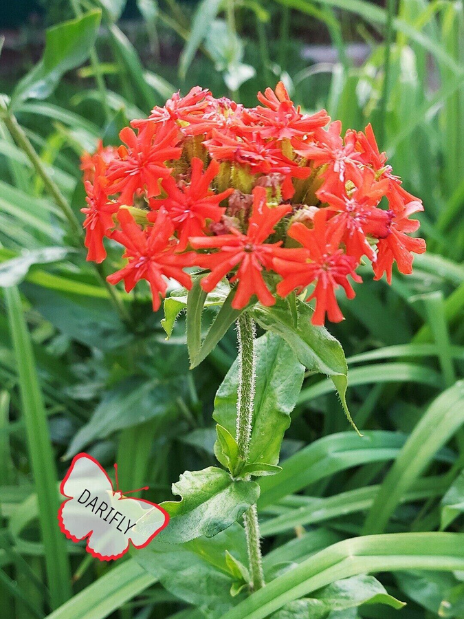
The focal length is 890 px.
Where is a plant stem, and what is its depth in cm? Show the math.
Location: (247, 435)
Opposite edges: (245, 311), (255, 590)
Apparent size = √((255 − 245)² + (590 − 311)²) = 279 px
True size ≈ 7.8 cm
Depth = focal length × true size / apparent size = 890 × 7.8 / 279 = 24.9 cm
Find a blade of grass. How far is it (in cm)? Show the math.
Location: (40, 452)
Opposite edges: (13, 287), (62, 600)
Apparent size = √((62 − 13)² + (600 − 287)²) = 317 px
True size ≈ 12.2 cm
Depth = focal length × true size / apparent size = 890 × 12.2 / 317 = 34.3 cm
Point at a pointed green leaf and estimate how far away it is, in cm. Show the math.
Location: (308, 344)
Opposite edges: (261, 305), (359, 432)
Apparent size = √((359 − 261)² + (432 − 305)²) = 160 px
True size ≈ 4.1 cm
Depth = focal length × true size / apparent size = 890 × 4.1 / 160 = 22.8 cm
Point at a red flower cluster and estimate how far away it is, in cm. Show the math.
Location: (249, 201)
Opposite edges: (87, 185), (417, 223)
Apparent size = √((417 − 87)² + (223 − 185)²) = 332 px
True size ≈ 8.4 cm
Depth = focal length × true size / apparent size = 890 × 8.4 / 332 = 22.5 cm
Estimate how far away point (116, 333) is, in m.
0.374
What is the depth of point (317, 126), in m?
0.233
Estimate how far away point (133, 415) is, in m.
0.352
